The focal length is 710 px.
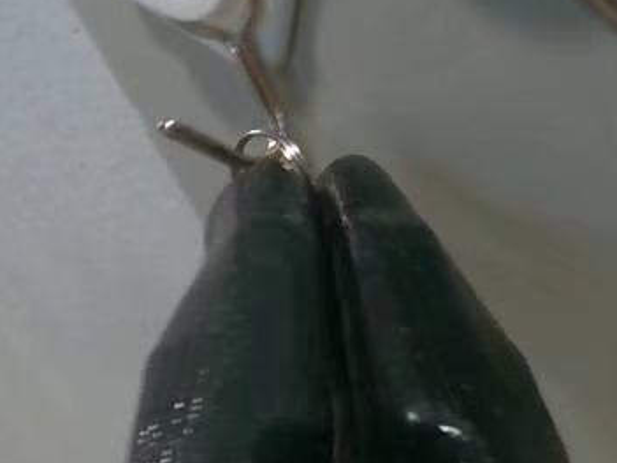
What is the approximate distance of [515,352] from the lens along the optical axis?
7.4 cm

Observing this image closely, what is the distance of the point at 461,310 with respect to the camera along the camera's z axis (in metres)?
0.07

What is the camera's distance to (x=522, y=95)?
0.09 metres

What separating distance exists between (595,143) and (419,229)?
2.4 centimetres

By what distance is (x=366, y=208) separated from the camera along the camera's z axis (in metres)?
0.09

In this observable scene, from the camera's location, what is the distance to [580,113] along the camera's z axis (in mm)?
86

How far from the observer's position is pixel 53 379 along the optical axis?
327 mm

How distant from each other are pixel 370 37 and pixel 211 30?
1.06 inches

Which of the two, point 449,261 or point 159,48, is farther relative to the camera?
point 159,48

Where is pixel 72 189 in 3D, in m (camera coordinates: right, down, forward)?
(-0.069, -0.012, 0.205)

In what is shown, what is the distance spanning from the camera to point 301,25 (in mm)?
107

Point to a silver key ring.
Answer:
(271,150)

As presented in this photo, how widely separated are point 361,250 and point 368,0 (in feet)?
0.13

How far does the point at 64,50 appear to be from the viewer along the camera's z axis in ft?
0.55

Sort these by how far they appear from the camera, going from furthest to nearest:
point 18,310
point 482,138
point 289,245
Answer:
point 18,310
point 482,138
point 289,245

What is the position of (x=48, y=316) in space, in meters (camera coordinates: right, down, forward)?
(-0.105, 0.034, 0.285)

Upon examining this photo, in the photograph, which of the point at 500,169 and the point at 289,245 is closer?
the point at 289,245
